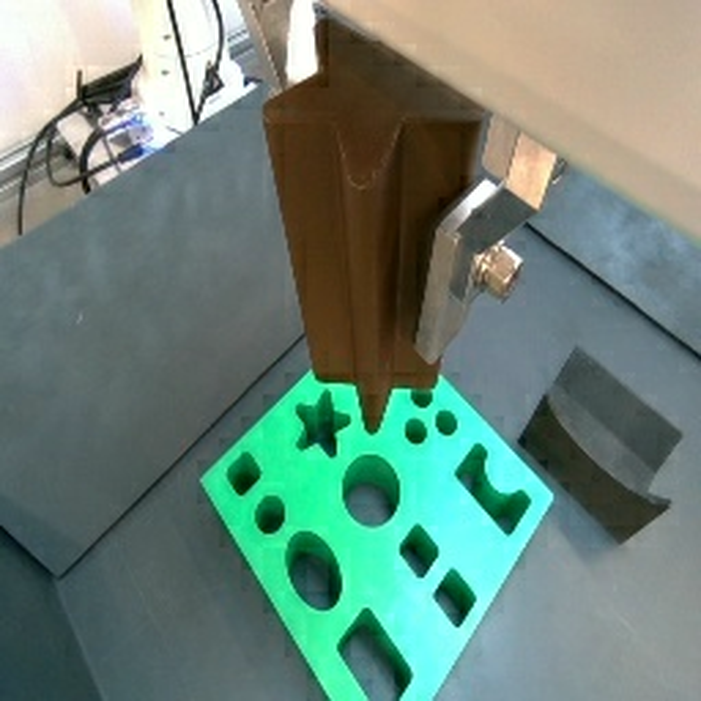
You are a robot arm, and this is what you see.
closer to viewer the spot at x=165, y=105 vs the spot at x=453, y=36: the spot at x=453, y=36
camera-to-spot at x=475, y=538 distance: 368 mm
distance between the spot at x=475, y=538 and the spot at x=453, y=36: 353 mm
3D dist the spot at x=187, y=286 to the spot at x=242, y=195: 95 mm
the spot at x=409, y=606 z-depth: 343 mm
